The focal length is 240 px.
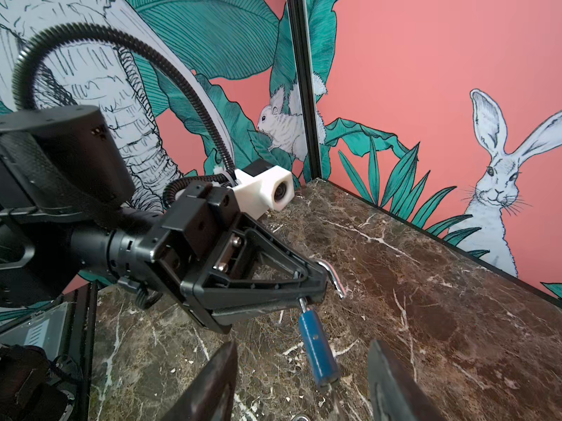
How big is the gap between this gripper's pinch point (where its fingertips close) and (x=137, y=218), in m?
0.156

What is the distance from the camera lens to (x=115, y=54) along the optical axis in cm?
51.4

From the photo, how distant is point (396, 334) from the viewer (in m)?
0.378

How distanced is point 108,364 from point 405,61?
794mm

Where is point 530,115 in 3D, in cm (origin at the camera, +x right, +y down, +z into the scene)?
(38.2, -13.7, 33.3)

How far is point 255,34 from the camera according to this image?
0.630 m

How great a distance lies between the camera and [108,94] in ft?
1.743

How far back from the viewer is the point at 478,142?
1.331 ft

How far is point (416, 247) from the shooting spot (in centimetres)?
50.8

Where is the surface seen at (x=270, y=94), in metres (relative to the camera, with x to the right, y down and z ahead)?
(-0.028, -0.317, 0.708)

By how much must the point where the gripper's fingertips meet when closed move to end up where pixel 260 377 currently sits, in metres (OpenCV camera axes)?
(-0.039, 0.200, 0.286)

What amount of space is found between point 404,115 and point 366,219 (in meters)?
0.250

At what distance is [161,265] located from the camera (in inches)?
5.54

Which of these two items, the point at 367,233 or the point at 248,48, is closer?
the point at 367,233

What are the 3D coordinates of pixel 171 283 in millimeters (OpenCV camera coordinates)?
(-67, 43, 152)

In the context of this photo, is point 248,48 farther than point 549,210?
Yes

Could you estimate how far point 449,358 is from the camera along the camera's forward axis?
1.091 ft

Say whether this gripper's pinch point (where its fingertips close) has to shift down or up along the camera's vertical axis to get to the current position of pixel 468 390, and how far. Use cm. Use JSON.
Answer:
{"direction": "down", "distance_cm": 18.0}

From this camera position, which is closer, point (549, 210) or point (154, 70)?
point (549, 210)

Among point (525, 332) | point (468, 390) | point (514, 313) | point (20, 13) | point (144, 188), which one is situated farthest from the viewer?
point (144, 188)

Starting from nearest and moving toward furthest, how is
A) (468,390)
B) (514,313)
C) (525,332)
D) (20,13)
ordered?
1. (468,390)
2. (525,332)
3. (514,313)
4. (20,13)

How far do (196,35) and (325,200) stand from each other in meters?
0.504

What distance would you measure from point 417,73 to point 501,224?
12.58 inches

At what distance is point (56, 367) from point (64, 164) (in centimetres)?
50.3

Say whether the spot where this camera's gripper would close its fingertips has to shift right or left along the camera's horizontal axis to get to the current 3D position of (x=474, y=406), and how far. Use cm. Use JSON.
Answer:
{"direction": "right", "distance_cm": 25.1}

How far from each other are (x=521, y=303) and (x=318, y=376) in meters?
0.465

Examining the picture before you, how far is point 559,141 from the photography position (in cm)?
31.6
